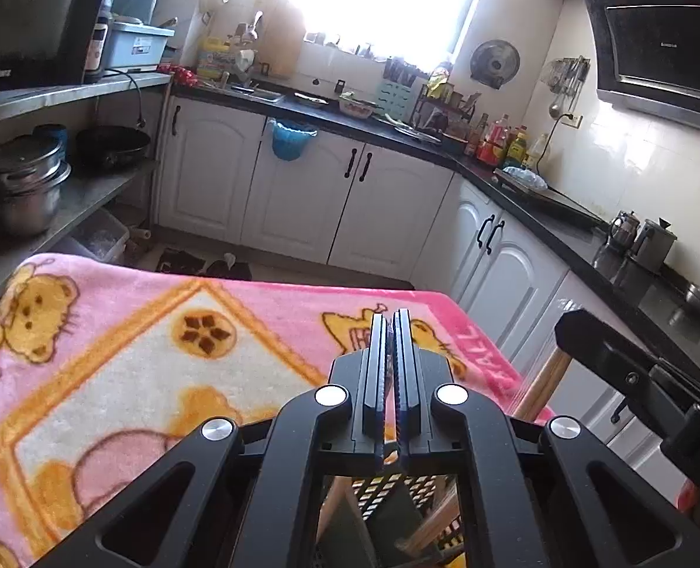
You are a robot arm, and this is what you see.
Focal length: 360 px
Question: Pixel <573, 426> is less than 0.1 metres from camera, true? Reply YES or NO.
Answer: YES

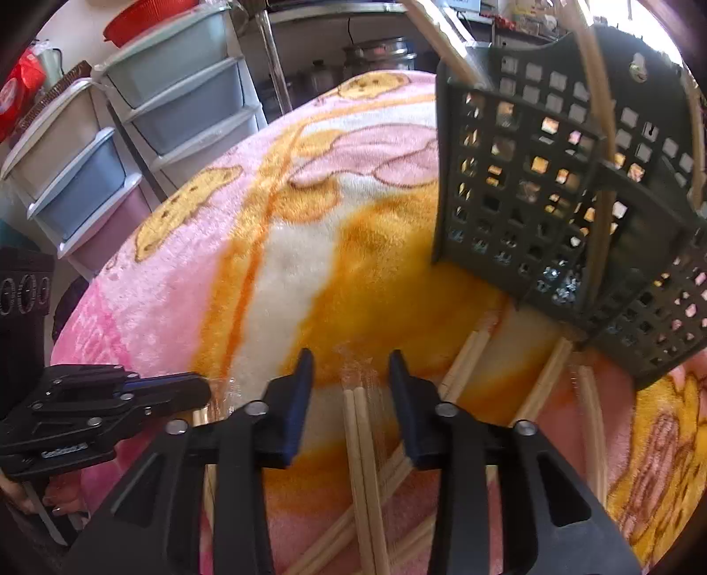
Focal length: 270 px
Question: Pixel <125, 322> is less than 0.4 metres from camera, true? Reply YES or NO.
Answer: YES

